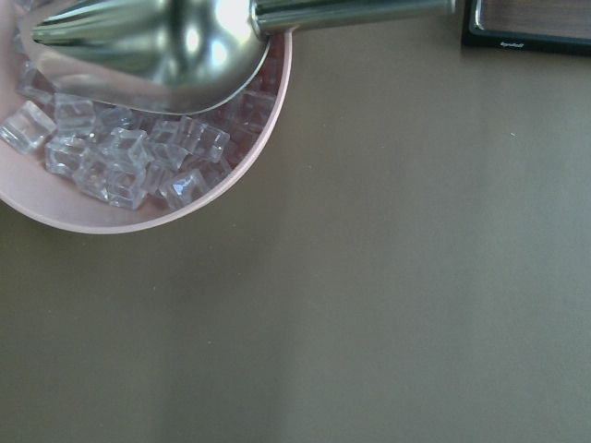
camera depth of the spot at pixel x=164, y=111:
243 mm
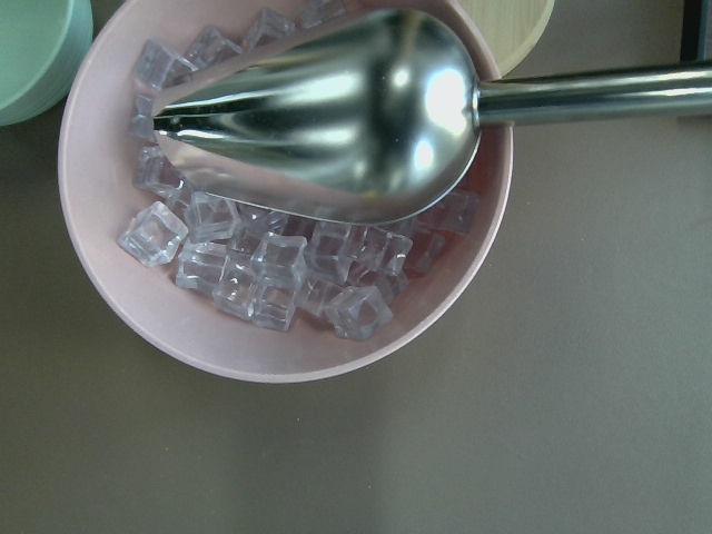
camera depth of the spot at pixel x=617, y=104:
190 mm
